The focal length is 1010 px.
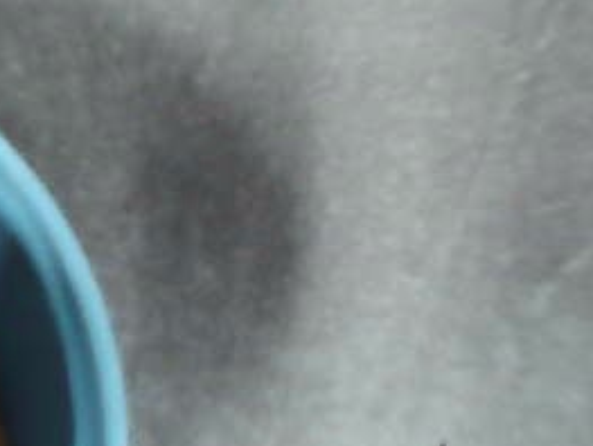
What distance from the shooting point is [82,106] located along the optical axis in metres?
0.188

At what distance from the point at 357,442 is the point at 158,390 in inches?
1.44

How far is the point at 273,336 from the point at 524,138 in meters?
0.055

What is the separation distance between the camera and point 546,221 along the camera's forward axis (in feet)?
0.600

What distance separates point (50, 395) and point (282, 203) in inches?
2.12

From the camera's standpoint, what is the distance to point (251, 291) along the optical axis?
18.4cm

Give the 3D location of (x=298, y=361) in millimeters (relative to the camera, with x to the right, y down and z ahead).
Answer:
(1, 25, 182)

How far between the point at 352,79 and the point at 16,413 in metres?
0.085

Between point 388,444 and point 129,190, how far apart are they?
0.214ft

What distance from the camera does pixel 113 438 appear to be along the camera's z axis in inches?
5.17

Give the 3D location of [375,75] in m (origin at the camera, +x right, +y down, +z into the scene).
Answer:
(0.014, -0.026, 0.187)

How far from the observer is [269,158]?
18.6cm

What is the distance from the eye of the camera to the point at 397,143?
18.5 cm

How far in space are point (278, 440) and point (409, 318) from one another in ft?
0.104

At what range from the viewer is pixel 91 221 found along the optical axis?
186mm

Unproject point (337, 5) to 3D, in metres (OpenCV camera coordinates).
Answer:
(0.007, -0.039, 0.188)

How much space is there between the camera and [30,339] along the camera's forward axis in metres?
0.175

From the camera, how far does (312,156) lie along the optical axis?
0.609ft
